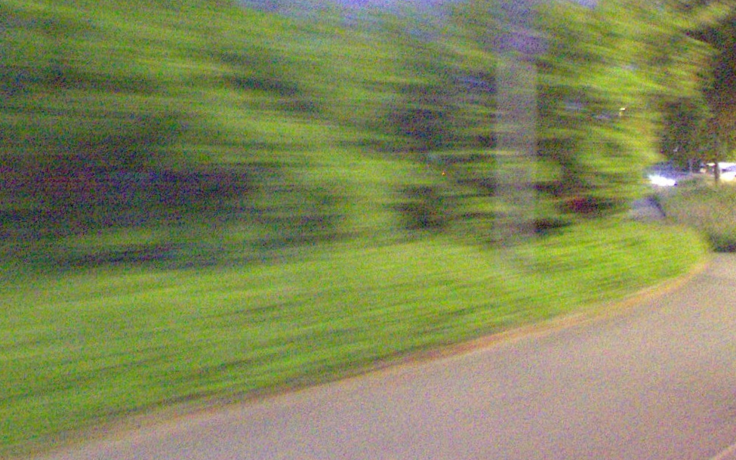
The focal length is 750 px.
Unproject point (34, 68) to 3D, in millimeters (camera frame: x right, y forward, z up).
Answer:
(-1928, 4184, 896)

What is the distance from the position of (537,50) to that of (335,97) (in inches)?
118

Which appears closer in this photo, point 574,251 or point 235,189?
point 235,189

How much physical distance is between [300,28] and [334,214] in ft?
4.51

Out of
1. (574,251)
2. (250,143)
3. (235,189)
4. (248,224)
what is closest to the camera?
(250,143)

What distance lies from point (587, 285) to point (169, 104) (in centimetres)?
463

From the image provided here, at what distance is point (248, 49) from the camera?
523 cm

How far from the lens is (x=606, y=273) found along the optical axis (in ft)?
26.0

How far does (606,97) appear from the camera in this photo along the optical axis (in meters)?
8.56

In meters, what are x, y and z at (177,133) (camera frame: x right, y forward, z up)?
(-1.25, 4.83, 0.61)

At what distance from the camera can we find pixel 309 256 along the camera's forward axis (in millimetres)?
5719

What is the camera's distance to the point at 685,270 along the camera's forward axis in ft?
32.3

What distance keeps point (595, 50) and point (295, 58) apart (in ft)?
13.5

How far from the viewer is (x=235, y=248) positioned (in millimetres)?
5575

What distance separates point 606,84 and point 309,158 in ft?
11.4

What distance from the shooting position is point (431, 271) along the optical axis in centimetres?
580

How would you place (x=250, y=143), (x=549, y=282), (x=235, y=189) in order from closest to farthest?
(x=250, y=143), (x=235, y=189), (x=549, y=282)

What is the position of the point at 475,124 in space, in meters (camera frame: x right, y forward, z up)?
(1.18, 8.30, 1.14)

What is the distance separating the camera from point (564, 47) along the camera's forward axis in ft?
25.1

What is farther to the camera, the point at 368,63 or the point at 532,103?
the point at 532,103

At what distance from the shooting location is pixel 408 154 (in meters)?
7.73

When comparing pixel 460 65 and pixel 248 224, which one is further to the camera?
pixel 460 65

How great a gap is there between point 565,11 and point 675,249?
3.65m
